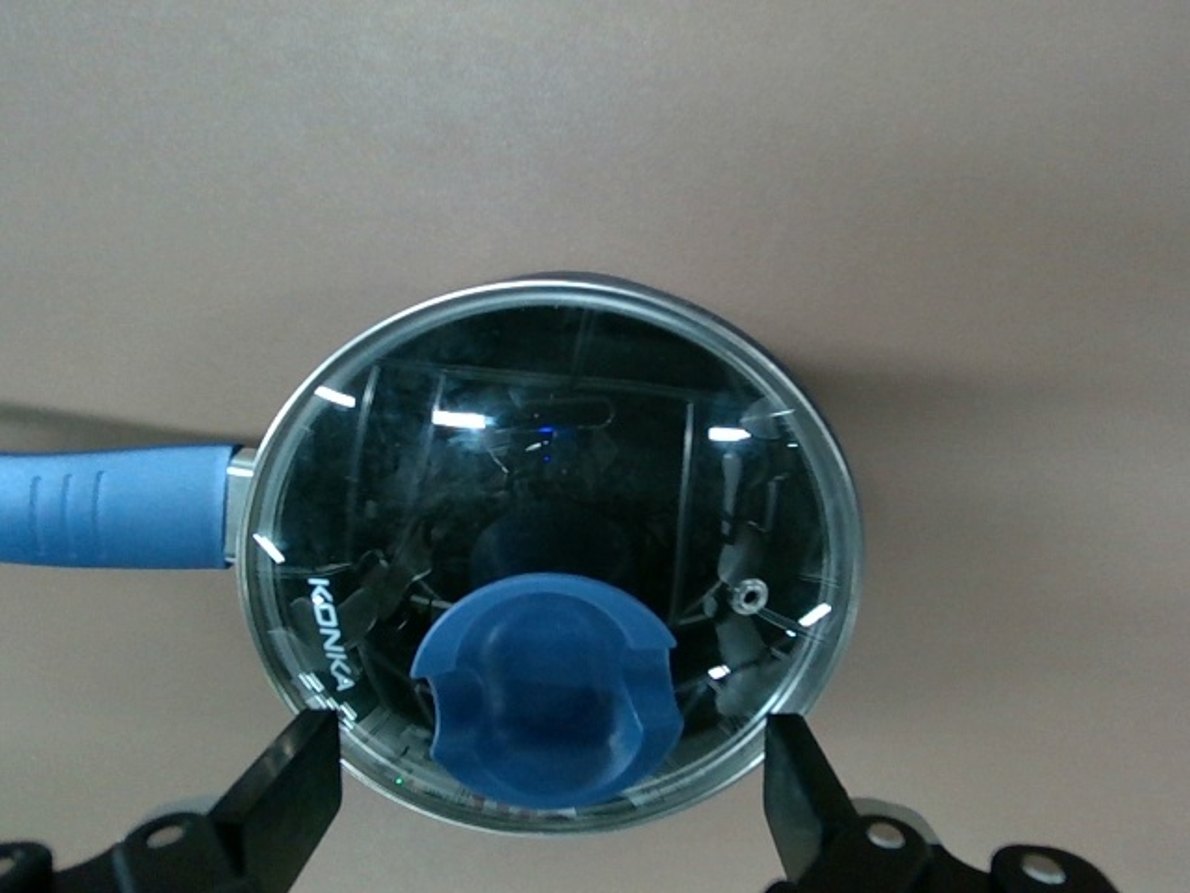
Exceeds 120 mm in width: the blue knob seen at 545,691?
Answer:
No
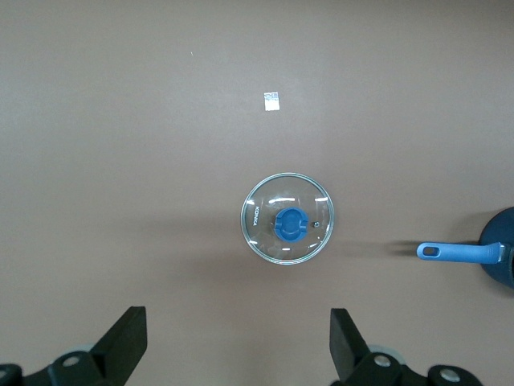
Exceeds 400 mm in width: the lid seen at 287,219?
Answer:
No
